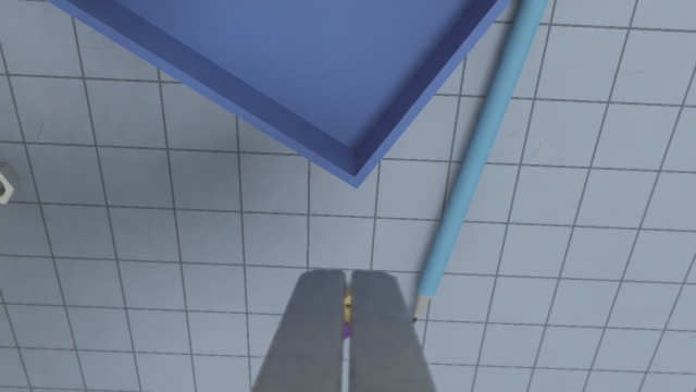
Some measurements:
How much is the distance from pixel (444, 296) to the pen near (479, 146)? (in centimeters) 7.0
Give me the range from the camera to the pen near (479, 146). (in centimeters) 20.2
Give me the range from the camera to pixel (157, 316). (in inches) 9.9
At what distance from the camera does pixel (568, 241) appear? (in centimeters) 23.0
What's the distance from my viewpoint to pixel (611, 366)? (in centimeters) 26.3
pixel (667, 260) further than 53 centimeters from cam no
